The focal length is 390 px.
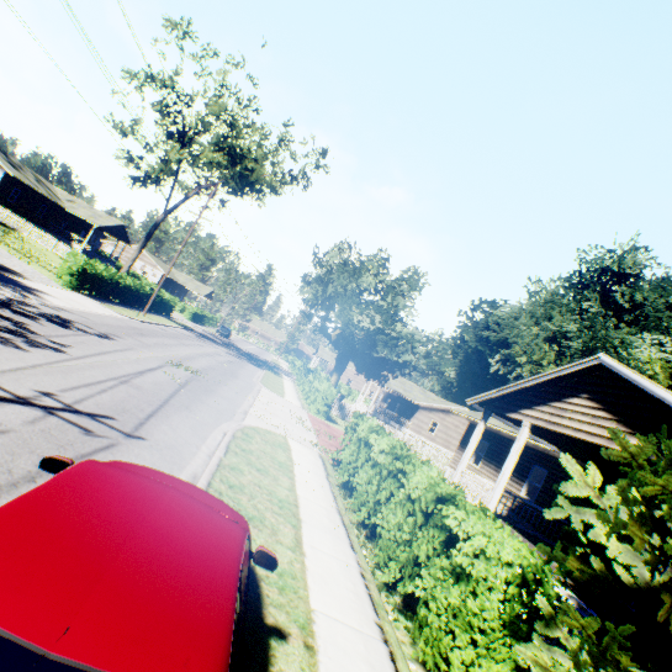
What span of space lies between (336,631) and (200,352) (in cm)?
2385

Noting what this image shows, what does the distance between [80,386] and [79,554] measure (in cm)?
841

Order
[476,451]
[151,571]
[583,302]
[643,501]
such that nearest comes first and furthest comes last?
[151,571] < [643,501] < [476,451] < [583,302]

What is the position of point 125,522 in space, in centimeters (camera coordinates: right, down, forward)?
(-123, 108, 227)

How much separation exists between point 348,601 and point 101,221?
57671 millimetres

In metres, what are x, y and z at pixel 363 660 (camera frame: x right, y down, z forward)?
(0.31, 3.88, 4.79)

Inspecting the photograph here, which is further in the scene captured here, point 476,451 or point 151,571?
point 476,451

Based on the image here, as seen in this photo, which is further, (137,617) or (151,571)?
(151,571)

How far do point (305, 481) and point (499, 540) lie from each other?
5973mm

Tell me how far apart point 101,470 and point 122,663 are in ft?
4.95

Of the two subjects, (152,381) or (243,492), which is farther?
(152,381)

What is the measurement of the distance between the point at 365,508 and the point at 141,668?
8.45 metres

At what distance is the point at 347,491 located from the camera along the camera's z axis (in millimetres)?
11784

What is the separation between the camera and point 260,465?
32.1 ft

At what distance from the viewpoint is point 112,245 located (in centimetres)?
6447

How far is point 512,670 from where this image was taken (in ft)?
16.3

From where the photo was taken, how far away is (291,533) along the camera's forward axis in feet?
23.1

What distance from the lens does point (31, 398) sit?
23.1ft

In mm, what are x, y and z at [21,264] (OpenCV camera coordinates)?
(-17812, -4035, 21708)

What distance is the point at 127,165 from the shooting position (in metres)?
32.2

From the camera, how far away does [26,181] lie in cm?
4060

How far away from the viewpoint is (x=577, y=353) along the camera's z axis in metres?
49.1

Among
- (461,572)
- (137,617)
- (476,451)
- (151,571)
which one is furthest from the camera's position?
(476,451)
